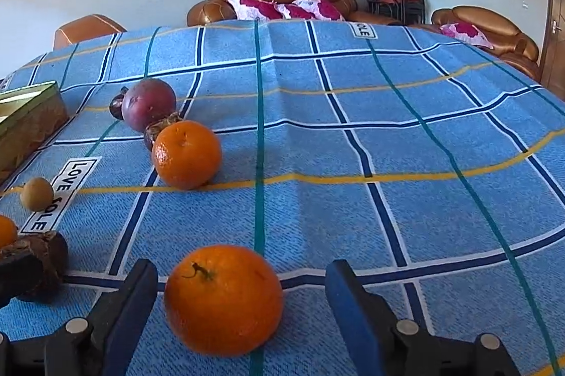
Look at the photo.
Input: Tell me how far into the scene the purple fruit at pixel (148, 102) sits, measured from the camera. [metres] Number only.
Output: 0.253
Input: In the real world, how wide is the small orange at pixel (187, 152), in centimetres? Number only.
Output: 4.5
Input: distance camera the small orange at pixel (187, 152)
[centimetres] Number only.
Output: 18.9
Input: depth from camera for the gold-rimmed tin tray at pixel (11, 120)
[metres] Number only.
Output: 0.248
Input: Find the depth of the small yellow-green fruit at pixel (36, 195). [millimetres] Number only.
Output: 192
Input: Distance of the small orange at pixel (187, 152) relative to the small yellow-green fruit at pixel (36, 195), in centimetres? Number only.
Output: 12.0
